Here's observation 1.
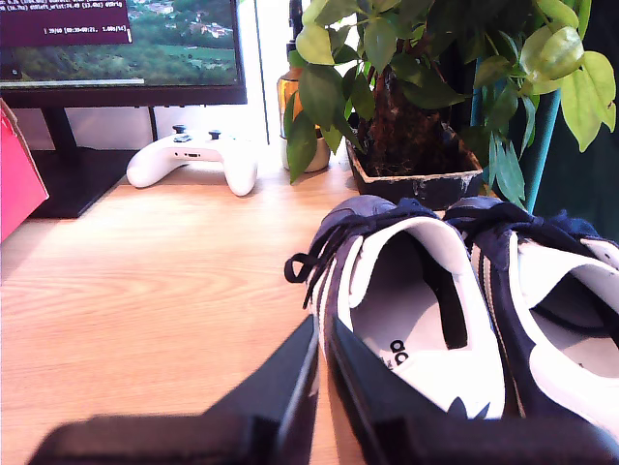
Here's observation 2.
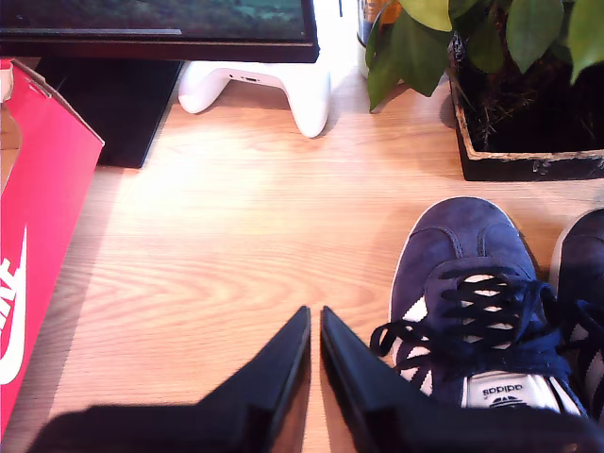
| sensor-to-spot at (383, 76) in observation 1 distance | 16.9 inches |
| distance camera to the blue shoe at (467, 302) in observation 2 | 9.9 inches |
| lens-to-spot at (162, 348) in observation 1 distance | 12.1 inches |
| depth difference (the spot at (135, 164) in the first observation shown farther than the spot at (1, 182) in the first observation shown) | 5.3 inches |
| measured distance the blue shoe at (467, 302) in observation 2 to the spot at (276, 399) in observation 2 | 7.8 inches |
